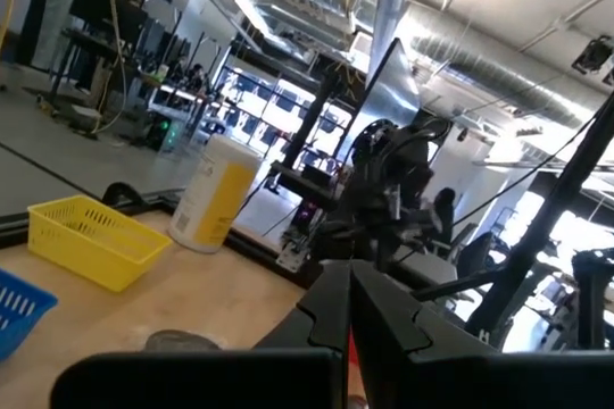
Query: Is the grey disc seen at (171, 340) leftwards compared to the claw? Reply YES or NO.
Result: YES
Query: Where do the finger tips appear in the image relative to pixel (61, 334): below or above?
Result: above
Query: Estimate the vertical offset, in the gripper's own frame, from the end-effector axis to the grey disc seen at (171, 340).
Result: 237 mm down
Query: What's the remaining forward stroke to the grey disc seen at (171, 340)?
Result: approx. 254 mm
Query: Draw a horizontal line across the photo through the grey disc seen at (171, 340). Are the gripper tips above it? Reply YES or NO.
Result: YES
